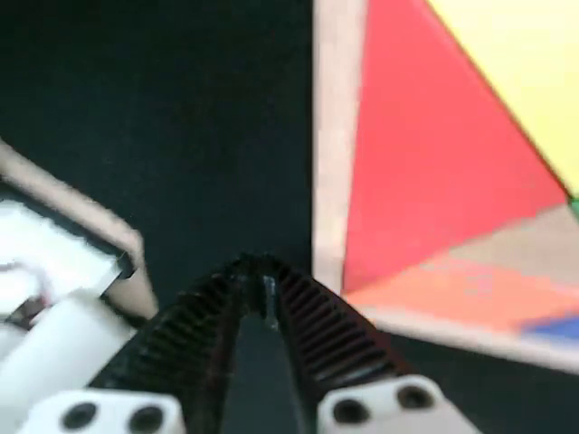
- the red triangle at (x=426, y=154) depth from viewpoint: 117 mm
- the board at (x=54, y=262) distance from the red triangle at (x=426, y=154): 174 mm
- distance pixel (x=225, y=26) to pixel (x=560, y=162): 96 mm
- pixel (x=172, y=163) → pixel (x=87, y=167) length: 37 mm
